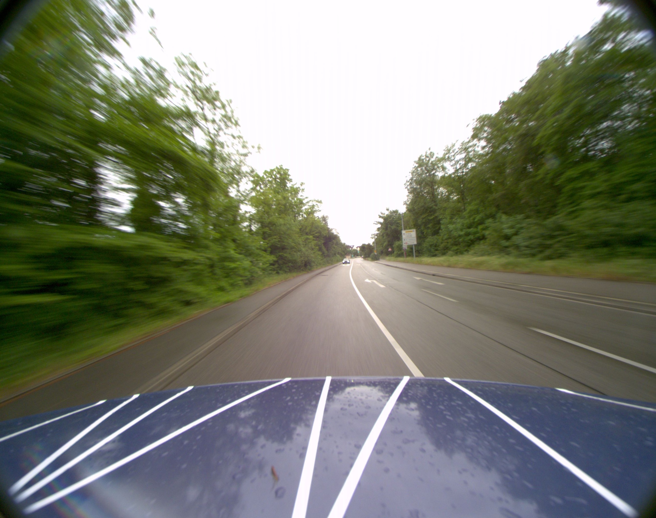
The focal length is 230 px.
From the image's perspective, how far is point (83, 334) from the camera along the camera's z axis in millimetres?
4365

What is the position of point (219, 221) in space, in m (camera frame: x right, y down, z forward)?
(-5.56, -2.01, 11.65)

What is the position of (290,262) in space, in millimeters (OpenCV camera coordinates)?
(-3722, 84, 22125)

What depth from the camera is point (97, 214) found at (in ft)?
24.5

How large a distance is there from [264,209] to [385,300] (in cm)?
1659

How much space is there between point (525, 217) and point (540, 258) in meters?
10.1

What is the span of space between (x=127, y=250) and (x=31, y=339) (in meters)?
1.88

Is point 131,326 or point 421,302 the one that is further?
point 421,302

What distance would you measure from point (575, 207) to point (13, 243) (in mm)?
21393

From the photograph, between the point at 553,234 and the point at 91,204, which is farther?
the point at 553,234

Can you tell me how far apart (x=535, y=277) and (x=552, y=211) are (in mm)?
8799

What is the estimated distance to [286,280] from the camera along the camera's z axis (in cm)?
1660

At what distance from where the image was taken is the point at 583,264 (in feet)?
31.0

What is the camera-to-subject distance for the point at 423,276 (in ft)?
56.4

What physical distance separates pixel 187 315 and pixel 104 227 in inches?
211

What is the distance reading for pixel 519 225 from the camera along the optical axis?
16825mm

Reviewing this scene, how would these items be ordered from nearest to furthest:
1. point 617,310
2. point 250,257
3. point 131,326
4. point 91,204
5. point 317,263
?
point 131,326, point 617,310, point 91,204, point 250,257, point 317,263

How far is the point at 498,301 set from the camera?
756 cm

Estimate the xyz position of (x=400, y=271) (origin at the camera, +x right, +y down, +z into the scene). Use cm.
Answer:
(709, 96, 2294)

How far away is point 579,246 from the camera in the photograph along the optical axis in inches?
449

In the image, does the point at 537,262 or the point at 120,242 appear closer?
the point at 120,242

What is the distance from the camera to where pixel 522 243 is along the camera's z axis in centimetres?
1422

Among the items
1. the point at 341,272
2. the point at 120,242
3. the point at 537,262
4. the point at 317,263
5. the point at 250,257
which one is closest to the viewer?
the point at 120,242
